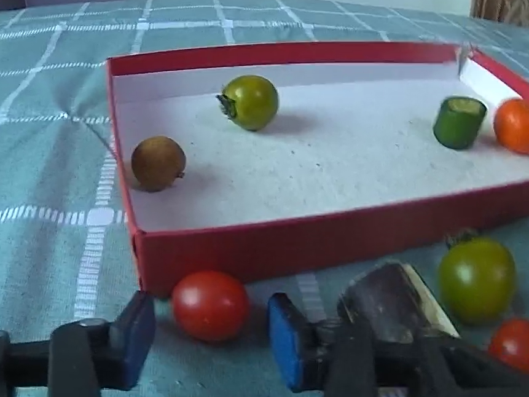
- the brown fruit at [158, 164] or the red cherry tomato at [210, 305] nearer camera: the red cherry tomato
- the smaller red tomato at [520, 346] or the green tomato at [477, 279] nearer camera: the smaller red tomato
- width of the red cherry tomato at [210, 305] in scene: 2.7 cm
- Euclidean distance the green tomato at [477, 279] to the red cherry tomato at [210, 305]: 10.2 cm
